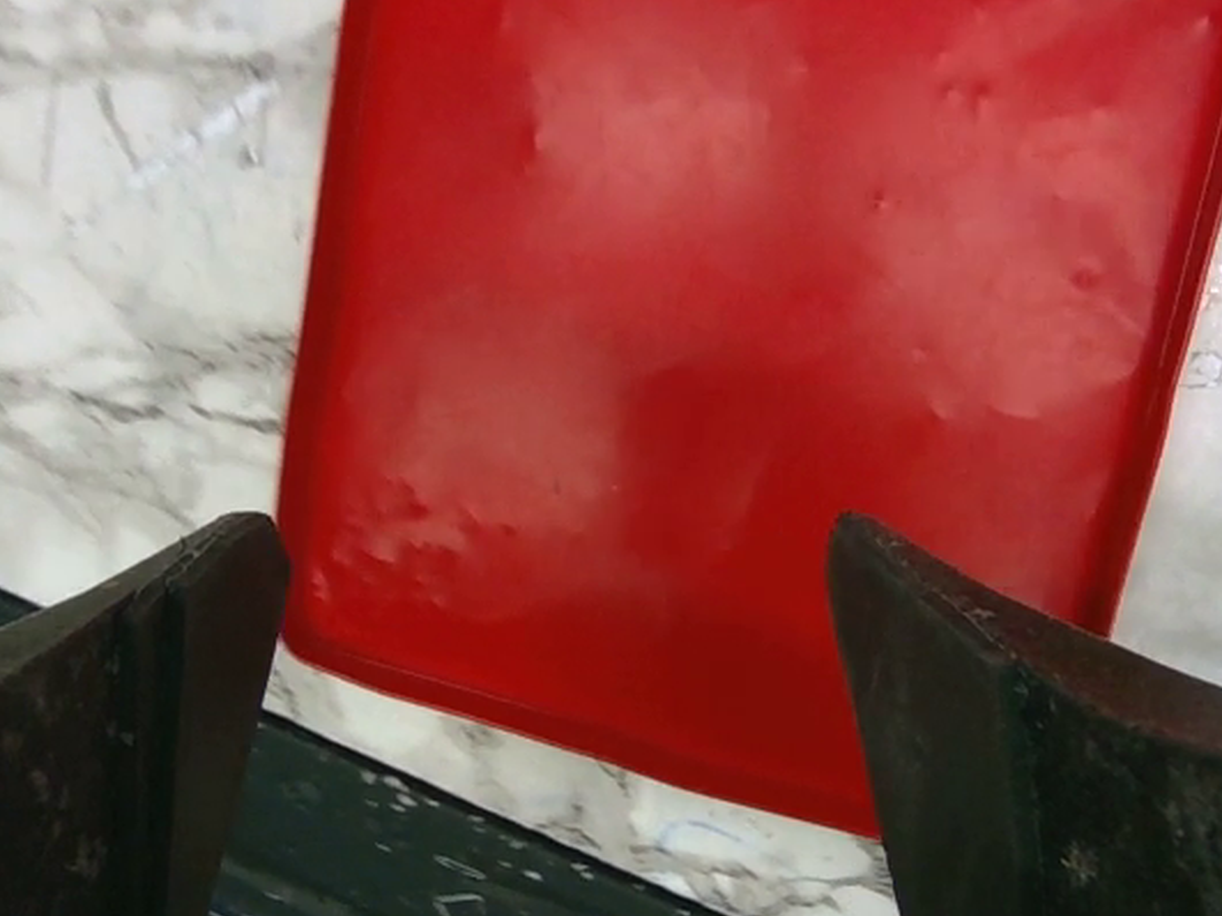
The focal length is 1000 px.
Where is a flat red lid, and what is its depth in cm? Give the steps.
Position in the image: (758, 196)
Opposite edges: (320, 211), (1184, 360)
Size in the image = √((1184 − 320)² + (360 − 211)²) = 877 px
True size ≈ 20.4 cm
Depth = focal length × true size / size in the image = 1000 × 20.4 / 877 = 23.3 cm
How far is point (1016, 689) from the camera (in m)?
0.082
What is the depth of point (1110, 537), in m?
0.218
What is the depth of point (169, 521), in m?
0.285
